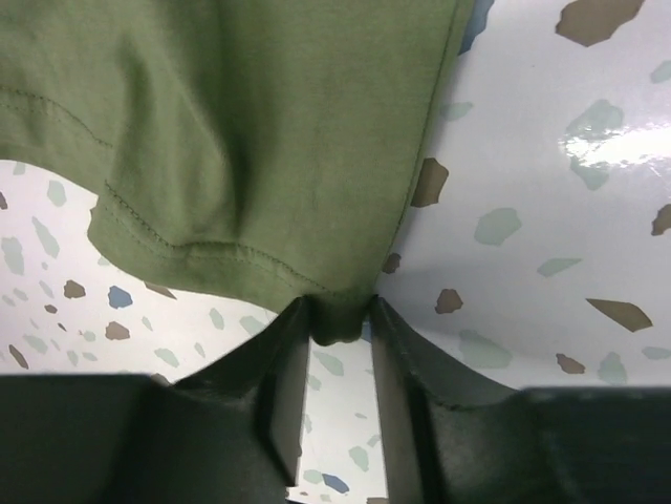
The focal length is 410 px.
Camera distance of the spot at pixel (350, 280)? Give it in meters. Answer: 0.141
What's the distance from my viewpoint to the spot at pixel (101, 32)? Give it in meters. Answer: 0.132
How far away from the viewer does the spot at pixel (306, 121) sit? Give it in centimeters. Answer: 12.4
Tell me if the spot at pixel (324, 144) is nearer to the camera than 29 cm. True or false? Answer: True.
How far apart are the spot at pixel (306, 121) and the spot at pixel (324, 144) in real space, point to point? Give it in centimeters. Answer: 0.9
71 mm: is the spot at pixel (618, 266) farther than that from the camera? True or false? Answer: True.
